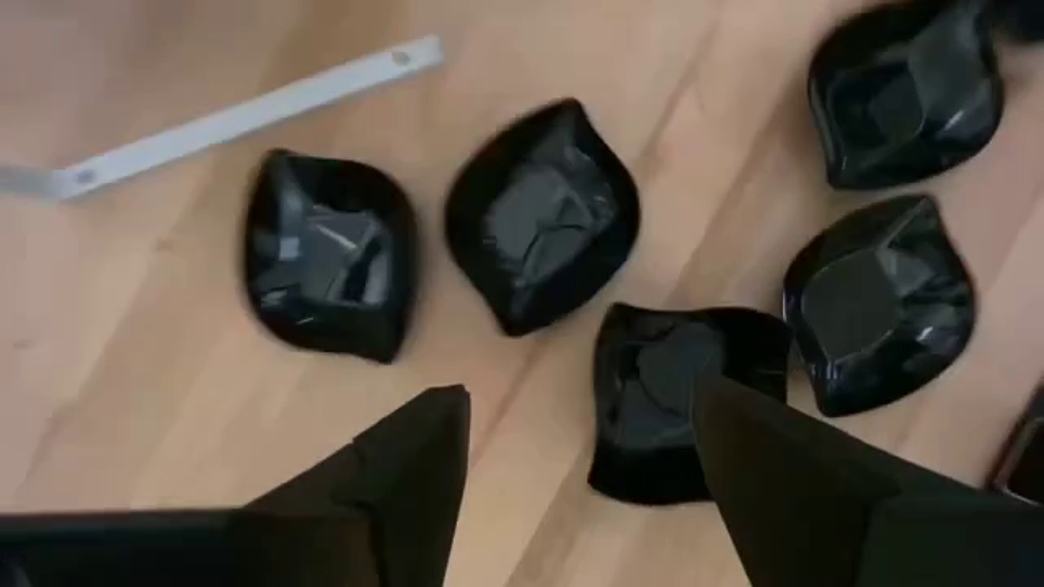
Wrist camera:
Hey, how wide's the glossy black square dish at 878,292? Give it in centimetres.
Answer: 8.0
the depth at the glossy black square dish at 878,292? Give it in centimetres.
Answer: 24.2
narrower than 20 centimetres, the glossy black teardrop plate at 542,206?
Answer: Yes.
